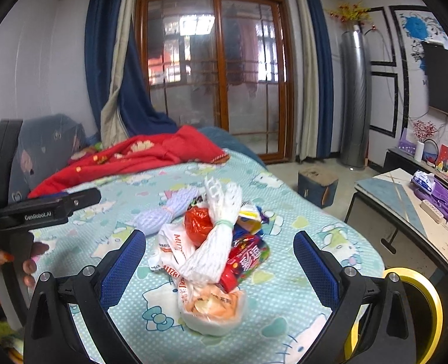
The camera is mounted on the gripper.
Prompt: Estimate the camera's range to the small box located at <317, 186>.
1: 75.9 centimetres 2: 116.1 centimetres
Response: 2

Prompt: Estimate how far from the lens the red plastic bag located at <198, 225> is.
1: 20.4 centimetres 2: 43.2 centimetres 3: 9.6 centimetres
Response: 1

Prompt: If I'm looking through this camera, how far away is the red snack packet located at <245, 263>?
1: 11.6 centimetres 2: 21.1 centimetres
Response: 2

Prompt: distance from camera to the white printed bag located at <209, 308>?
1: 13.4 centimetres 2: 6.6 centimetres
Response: 1

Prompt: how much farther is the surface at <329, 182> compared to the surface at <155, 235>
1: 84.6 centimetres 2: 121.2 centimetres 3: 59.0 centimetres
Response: 1

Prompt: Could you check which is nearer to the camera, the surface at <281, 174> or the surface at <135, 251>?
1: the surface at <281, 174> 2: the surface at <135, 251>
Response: 2

